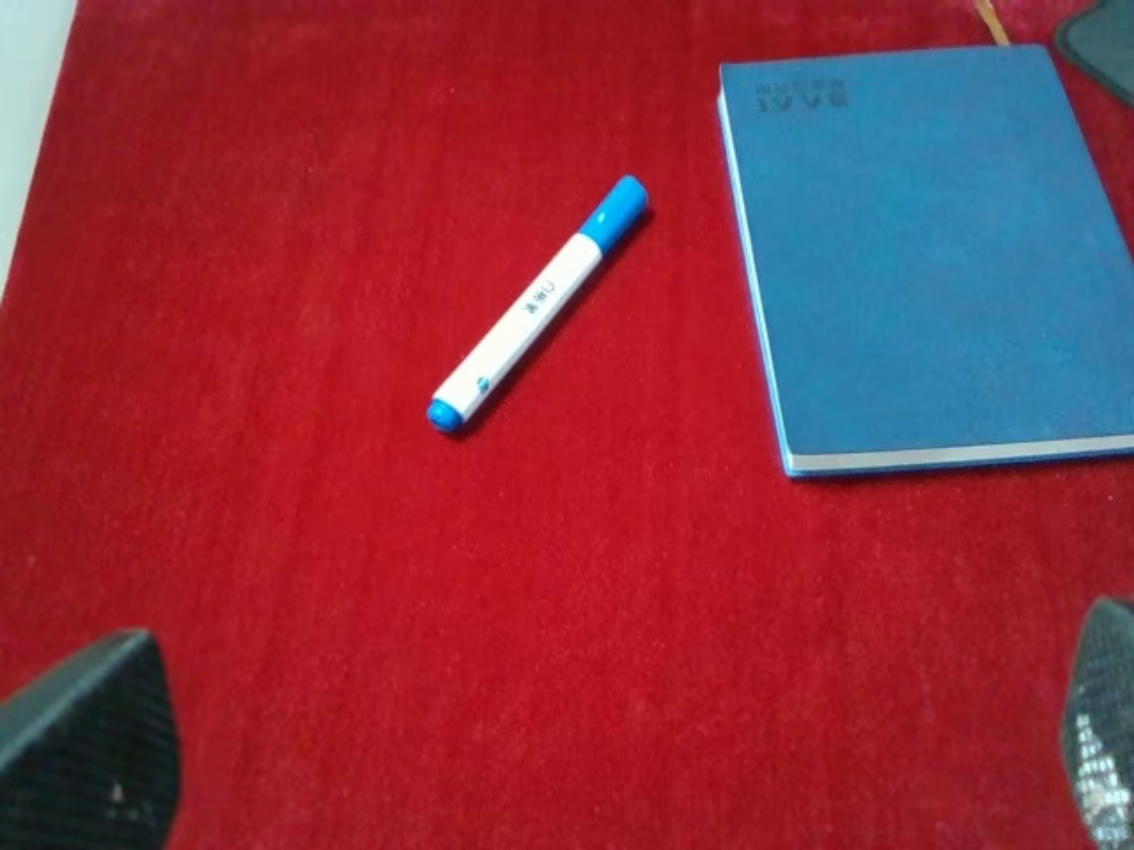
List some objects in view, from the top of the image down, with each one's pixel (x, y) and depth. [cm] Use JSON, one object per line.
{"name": "blue notebook", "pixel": [941, 270], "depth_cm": 43.8}
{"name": "blue and white marker", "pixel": [463, 392], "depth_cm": 41.6}

